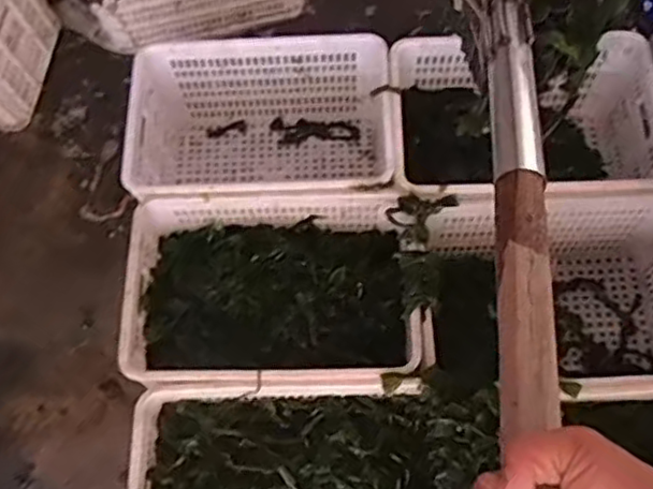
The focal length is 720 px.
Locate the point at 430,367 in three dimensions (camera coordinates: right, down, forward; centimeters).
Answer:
(17.9, 21.2, 125.0)

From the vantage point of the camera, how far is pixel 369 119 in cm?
173.2

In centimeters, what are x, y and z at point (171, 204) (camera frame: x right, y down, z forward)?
(-29.9, -7.8, 139.5)

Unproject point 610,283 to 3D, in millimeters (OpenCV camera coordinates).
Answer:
(607, 84, 1544)

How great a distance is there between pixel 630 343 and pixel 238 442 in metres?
0.836

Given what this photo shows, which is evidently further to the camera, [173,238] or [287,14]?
[287,14]

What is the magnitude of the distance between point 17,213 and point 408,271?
101.1 centimetres

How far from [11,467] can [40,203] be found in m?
0.616

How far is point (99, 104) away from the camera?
181.2cm

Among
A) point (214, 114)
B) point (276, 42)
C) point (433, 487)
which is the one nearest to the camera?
point (433, 487)

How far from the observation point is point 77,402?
152.8 centimetres

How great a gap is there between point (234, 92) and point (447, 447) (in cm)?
94.0

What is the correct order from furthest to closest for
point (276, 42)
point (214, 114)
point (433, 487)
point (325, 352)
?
point (214, 114), point (276, 42), point (325, 352), point (433, 487)

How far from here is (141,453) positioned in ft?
3.976

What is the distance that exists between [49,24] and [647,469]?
187.1 cm

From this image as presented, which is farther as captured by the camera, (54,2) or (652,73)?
(54,2)

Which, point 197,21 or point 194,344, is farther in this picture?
point 197,21

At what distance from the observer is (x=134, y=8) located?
5.698ft

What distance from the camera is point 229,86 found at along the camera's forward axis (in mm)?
1650

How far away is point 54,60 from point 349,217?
0.972 metres

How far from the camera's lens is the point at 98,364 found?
5.119 ft

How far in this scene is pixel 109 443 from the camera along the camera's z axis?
1509 mm

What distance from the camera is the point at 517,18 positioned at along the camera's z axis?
1.899ft
